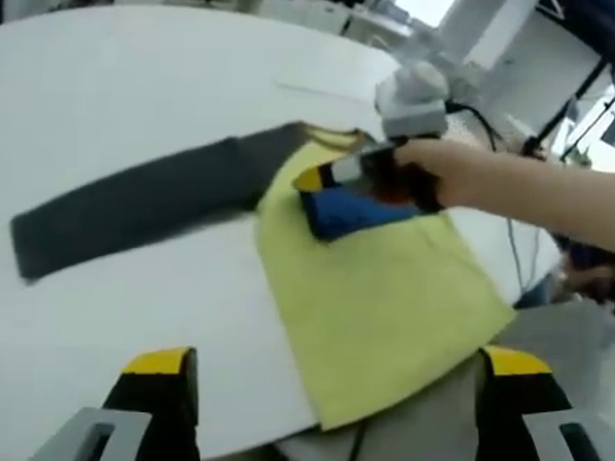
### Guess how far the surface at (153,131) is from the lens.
36.0 cm.

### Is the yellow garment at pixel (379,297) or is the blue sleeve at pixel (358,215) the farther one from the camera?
the blue sleeve

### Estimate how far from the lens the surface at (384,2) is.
Maybe 340.7 cm.

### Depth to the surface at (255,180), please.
Looks like 36.9 cm.

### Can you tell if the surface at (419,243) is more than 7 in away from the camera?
yes

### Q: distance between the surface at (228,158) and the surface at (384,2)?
Somewhere around 470.9 cm.

